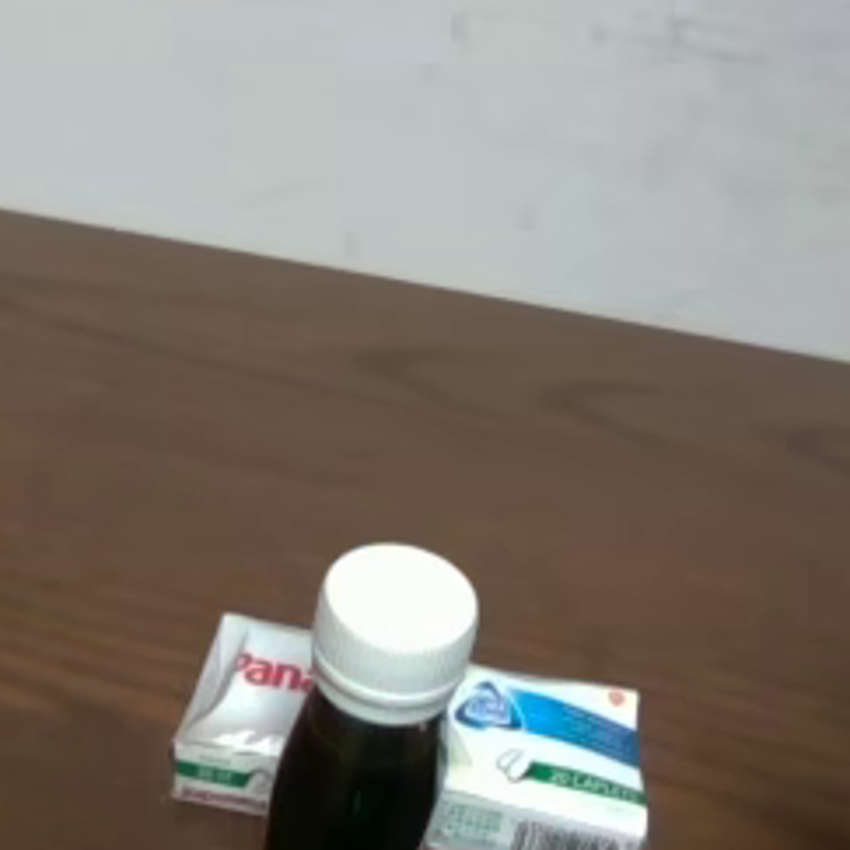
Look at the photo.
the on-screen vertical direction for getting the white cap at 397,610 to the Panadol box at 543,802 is down
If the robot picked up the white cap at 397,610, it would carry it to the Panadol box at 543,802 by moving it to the right in the frame.
